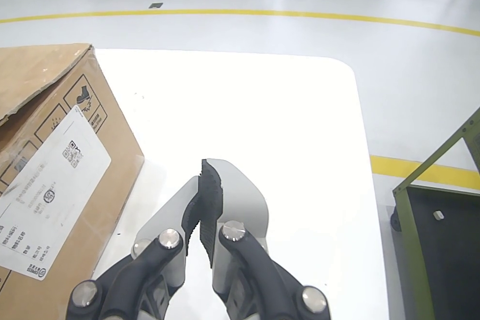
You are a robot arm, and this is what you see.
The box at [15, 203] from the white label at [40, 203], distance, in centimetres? 2.0
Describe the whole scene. A gripper with grey and black fingers reaches over a white table with rounded corners, and a brown cardboard box with a white label sits on the left. Beyond the table is a pale floor with yellow lines, and part of a green metal frame with a dark shelf is visible on the right.
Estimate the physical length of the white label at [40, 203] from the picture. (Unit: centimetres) 13.0
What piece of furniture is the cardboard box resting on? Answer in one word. Table
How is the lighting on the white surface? Very bright, almost washed out
